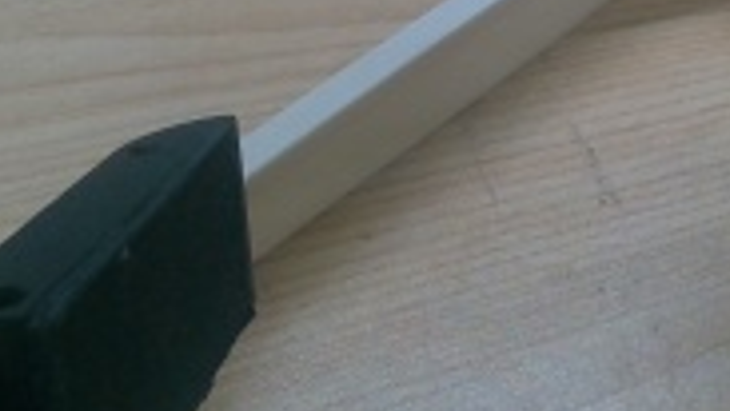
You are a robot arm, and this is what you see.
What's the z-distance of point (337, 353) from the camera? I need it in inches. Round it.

It's about 6 in away.

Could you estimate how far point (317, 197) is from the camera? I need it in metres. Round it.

That's 0.16 m.

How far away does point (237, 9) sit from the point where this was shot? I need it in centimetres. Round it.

About 19 cm from the camera.

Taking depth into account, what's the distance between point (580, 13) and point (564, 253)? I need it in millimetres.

I get 56 mm.

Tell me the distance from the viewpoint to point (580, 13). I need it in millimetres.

About 179 mm from the camera.

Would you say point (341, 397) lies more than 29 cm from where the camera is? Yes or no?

No

